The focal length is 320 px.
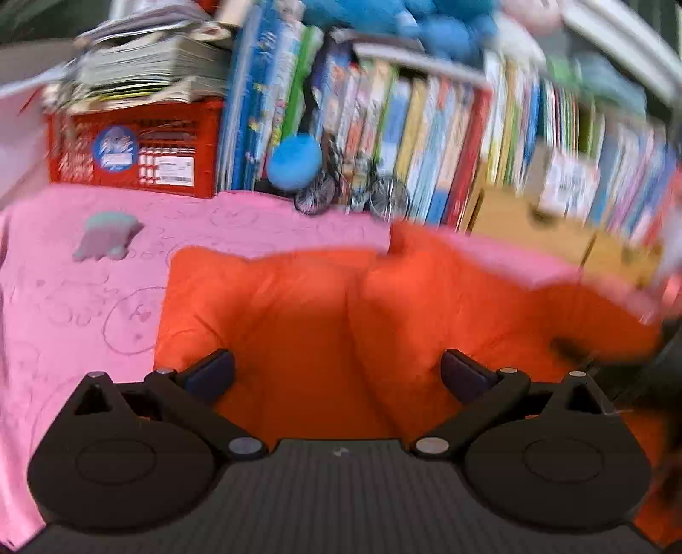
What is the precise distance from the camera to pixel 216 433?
6.3 cm

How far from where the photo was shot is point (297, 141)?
0.377 m

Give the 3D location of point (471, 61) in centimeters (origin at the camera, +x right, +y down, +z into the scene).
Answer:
(19.6, -32.1, 36.7)

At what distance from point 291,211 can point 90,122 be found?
364 mm

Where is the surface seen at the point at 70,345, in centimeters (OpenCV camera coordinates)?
(-19.4, 5.0, 16.3)

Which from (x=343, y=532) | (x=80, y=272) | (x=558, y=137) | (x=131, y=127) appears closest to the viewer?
(x=343, y=532)

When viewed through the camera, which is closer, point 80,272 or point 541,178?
point 80,272

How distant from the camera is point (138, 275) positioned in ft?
0.812

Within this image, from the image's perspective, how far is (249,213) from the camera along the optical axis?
0.397m

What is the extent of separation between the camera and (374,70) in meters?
0.361

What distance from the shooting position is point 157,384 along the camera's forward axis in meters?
0.081

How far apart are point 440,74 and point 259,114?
251mm

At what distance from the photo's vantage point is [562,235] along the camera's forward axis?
16.62 inches

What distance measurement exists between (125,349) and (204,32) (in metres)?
0.383

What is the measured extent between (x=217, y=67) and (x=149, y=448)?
0.454 metres

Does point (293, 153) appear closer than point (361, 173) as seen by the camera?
Yes

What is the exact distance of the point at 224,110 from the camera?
35.3cm

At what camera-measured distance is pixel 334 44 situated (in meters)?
0.338

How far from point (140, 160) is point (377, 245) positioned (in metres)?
0.362

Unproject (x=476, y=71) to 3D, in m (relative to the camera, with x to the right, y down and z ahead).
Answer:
(0.207, -0.311, 0.380)

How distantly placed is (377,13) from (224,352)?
43.4 centimetres

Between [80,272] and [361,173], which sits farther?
[361,173]

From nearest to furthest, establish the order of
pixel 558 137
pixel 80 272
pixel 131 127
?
pixel 80 272 < pixel 131 127 < pixel 558 137
